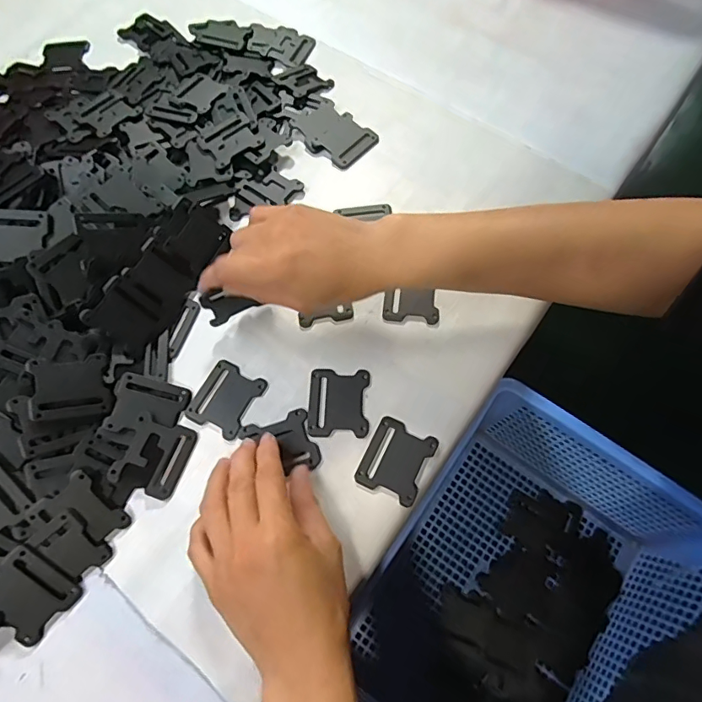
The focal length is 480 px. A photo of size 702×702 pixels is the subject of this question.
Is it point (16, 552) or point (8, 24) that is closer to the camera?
point (16, 552)

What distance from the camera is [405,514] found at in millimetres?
322

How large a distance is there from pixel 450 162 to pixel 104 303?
31.2cm

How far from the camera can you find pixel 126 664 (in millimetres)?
297

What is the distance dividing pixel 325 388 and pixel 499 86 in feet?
1.167

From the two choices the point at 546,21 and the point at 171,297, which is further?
the point at 546,21

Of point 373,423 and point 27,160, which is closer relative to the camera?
point 373,423

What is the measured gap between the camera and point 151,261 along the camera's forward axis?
1.238 ft

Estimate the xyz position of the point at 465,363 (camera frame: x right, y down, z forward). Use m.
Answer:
(0.086, 0.009, 0.361)

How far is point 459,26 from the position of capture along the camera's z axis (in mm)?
520

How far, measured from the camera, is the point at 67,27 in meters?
0.543

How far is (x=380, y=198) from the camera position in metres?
0.424

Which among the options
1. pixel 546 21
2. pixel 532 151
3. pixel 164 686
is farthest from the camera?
pixel 546 21

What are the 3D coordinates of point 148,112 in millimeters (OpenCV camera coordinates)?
(-191, -225, 454)

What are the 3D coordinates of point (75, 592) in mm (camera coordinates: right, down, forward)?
(-177, 156, 310)

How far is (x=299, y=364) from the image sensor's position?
36.7cm

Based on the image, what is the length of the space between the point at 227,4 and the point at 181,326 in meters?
0.406

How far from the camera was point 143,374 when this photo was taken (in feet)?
1.176

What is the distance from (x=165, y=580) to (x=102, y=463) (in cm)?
8.9

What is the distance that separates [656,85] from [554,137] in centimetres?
12.5

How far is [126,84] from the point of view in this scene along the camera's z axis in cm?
47.1

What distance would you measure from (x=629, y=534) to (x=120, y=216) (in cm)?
53.5

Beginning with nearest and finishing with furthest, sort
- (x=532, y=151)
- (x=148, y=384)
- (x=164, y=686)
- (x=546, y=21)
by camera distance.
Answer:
(x=164, y=686)
(x=148, y=384)
(x=532, y=151)
(x=546, y=21)
